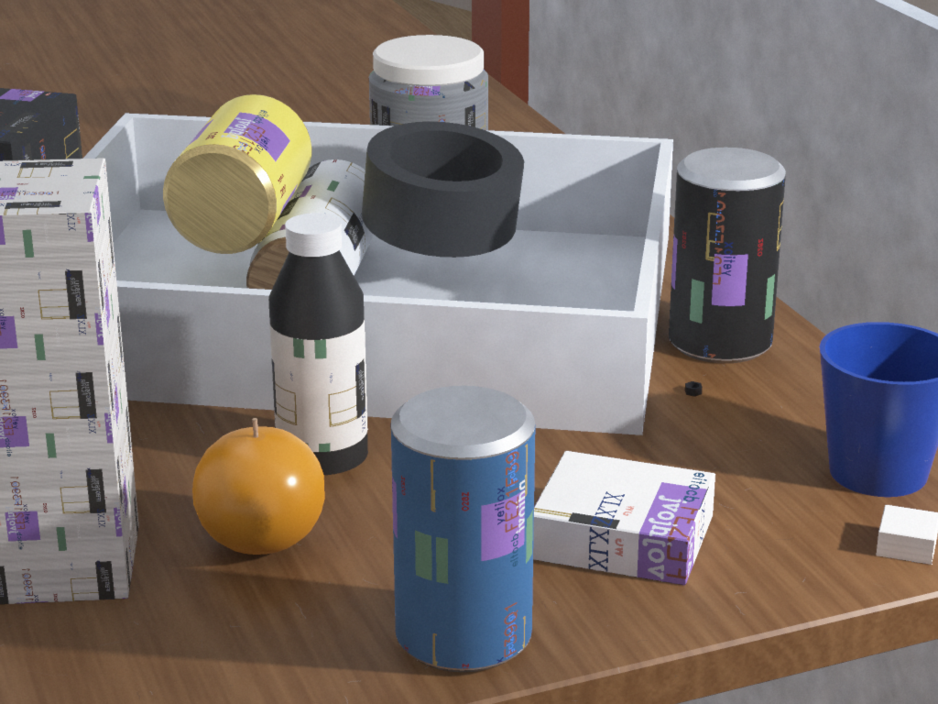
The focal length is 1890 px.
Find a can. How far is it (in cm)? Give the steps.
Position in the image: (463, 527)
Edges: (463, 386), (463, 671)
Span in the image = 671 - 386 = 285 px
True span: about 13.3 cm
Depth = focal length * true span / span in the image = 1890 * 13.3 / 285 = 88.2 cm
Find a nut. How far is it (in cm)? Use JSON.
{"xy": [693, 389], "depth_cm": 113.9}
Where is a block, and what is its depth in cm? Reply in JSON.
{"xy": [908, 534], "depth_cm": 96.9}
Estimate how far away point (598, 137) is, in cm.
133.4
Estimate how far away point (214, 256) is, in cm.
132.7
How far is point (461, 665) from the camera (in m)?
0.882
